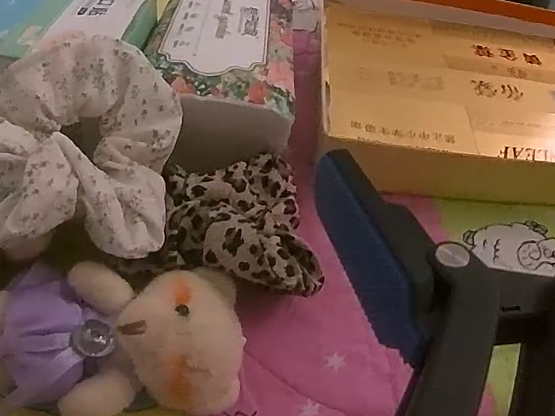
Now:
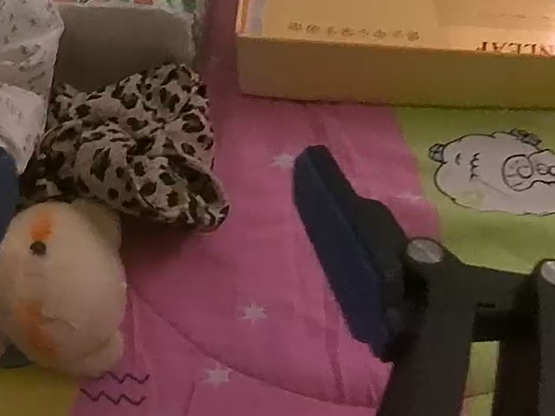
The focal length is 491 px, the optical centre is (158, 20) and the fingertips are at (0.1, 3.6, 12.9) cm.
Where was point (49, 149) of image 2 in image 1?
[178, 225]
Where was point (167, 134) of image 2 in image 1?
[273, 216]
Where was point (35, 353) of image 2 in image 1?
[169, 397]
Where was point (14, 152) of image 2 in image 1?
[154, 229]
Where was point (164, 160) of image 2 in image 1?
[277, 238]
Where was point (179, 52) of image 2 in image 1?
[275, 145]
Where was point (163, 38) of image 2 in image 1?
[264, 132]
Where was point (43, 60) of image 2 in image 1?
[170, 143]
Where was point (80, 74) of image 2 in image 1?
[187, 156]
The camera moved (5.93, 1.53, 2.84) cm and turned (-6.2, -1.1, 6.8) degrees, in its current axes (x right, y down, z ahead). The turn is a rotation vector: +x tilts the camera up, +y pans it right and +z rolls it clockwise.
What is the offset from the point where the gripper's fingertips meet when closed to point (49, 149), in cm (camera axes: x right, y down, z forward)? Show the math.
In image 1: (178, 225)
Lens distortion: noticeable, but triangulation still works here
Without the rotation = (178, 225) rotated by (6.2, 1.1, -6.8) degrees = (207, 161)
Shift in x = 207 - 49 = 158 px
Pixels from centre = 207 - 158 = 49 px
Depth = (focal length * move right - pixels from centre * move ahead) / shift = (491 * 5.93 - 49 * 2.84) / 158 = (2911.63 - 139.16) / 158 = 2772.47 / 158 = 17.5 cm
Right of the camera ≈ -4.0 cm
Down from the camera ≈ 4.8 cm
From the fingertips = (right, down, depth) - fingertips = (-4.0, 4.8, 17.5) - (0.1, 3.6, 12.9) = (-4.1, 1.2, 4.6) cm
If I closed now, would that point be between the fingertips? no
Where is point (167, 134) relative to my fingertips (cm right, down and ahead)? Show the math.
In image 1: (273, 216)
Lens distortion: too large to triangulate
Estimated depth ≈ 17.7 cm
Right of the camera = (x - centre x) * depth / focal length = (167 - 158) * 17.7 / 491 = 0.3 cm
Down from the camera = (y - centre y) * depth / focal length = (134 - 20) * 17.7 / 491 = 4.1 cm
From the fingertips = (right, down, depth) - fingertips = (0.3, 4.1, 17.7) - (0.1, 3.6, 12.9) = (0.2, 0.5, 4.8) cm
If I closed now, would that point be between the fingertips? no
